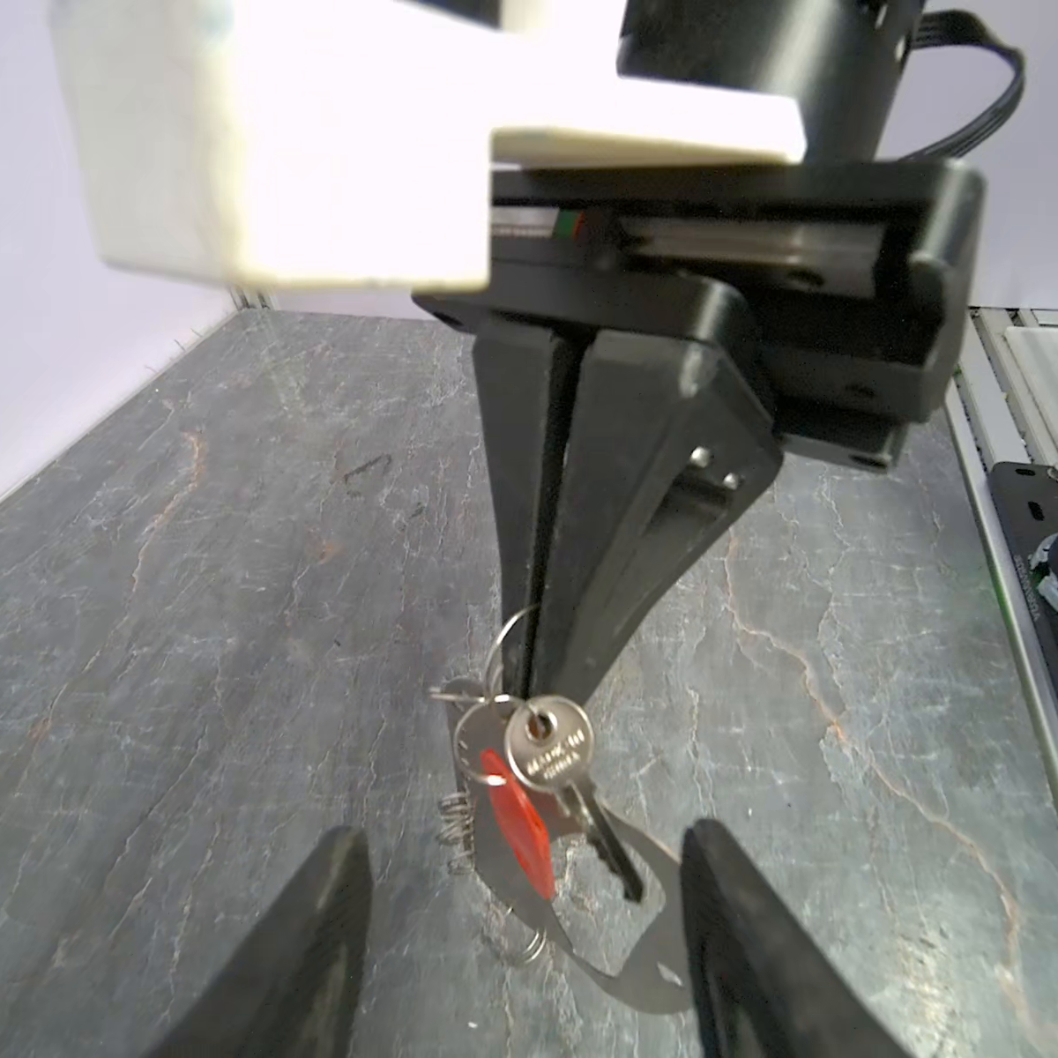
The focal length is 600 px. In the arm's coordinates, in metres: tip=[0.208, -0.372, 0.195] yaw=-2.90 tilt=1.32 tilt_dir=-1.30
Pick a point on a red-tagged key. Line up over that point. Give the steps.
Red-tagged key: at (548, 742)
Spot straight below the gripper: below the picture
Gap right in the picture ~ 0.007 m
Gap up in the picture ~ 0.025 m
Picture right, in the arm's axes = (cos(yaw), sin(yaw)) = (cos(-2.90), sin(-2.90)) = (-0.971, -0.239)
Picture up, in the arm's axes = (-sin(yaw), cos(yaw)) = (0.239, -0.971)
Move = gap right * picture right + gap up * picture up = 0.007 * (-0.971, -0.239) + 0.025 * (0.239, -0.971) = (-0.001, -0.026) m
Goal = tip + move = (0.208, -0.372) + (-0.001, -0.026) = (0.207, -0.398) m
Distance to move = sqrt((-0.001)**2 + (-0.026)**2) = 0.026 m
Lined up to begin with (within 0.02 m)? 0.026 >= 0.02, so no
